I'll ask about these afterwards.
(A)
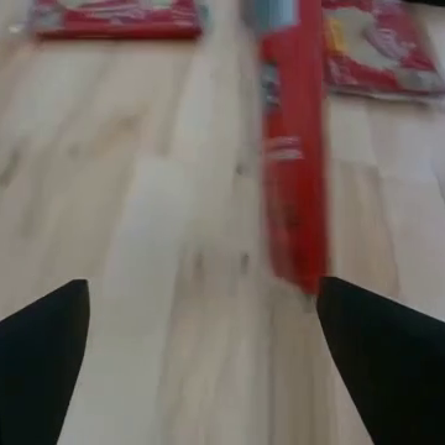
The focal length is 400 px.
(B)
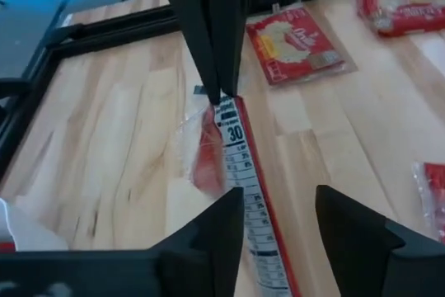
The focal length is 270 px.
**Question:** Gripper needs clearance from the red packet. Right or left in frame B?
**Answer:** Left.

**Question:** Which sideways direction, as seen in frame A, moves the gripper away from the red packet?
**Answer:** Right.

